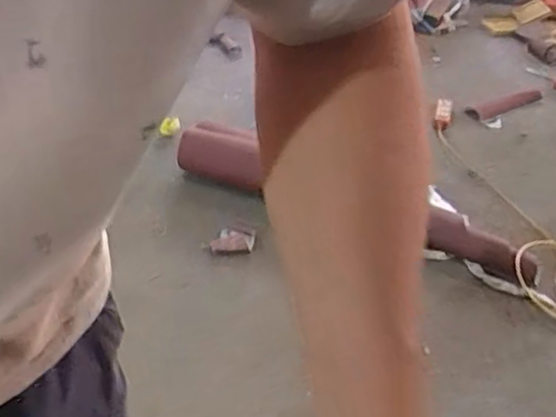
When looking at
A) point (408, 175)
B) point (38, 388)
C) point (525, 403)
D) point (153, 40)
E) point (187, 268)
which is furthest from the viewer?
point (187, 268)

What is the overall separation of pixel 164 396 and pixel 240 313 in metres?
0.335

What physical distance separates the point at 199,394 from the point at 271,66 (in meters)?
1.200

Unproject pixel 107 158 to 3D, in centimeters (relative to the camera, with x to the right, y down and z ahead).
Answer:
(-8.1, -2.4, 31.3)

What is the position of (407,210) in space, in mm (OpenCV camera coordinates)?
(63, 1, 327)

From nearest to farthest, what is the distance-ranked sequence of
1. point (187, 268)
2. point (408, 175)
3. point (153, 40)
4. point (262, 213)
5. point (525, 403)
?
point (153, 40), point (408, 175), point (525, 403), point (187, 268), point (262, 213)

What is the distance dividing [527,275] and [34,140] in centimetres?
172.2

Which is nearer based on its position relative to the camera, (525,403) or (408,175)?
(408,175)

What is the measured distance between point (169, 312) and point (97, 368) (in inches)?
42.13

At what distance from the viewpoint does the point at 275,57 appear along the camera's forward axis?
352 mm

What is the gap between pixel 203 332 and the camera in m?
1.610

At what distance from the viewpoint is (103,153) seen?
0.309 meters

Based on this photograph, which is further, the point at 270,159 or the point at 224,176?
the point at 224,176

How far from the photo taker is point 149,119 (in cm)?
31.2

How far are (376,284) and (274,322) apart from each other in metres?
1.363

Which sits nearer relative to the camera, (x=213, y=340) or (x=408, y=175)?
(x=408, y=175)

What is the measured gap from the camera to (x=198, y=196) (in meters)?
1.963

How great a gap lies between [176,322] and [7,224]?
1347 mm

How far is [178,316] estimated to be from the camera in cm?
162.9

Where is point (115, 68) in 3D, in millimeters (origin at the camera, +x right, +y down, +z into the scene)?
(-68, -59, 277)

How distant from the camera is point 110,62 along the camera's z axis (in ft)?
0.897

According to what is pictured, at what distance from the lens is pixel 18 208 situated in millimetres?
295

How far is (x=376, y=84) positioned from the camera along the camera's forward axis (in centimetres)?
33.5
